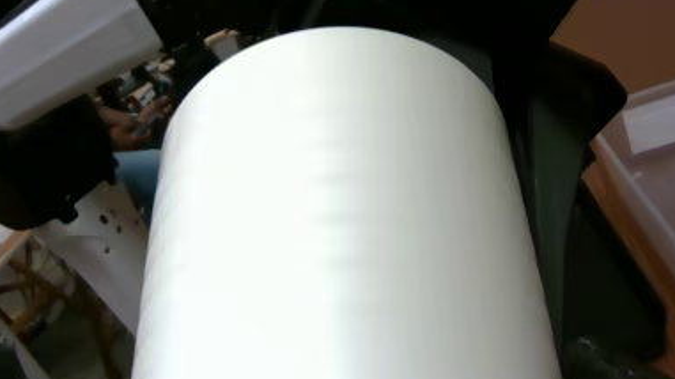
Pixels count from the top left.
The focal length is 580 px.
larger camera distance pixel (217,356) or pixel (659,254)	Pixel (659,254).
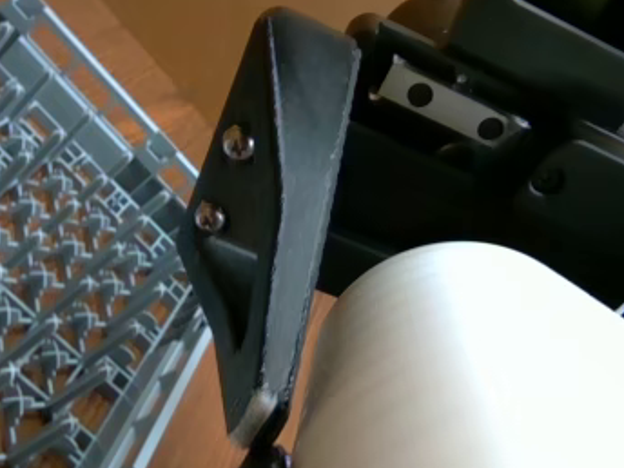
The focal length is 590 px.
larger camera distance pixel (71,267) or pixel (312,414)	Pixel (71,267).
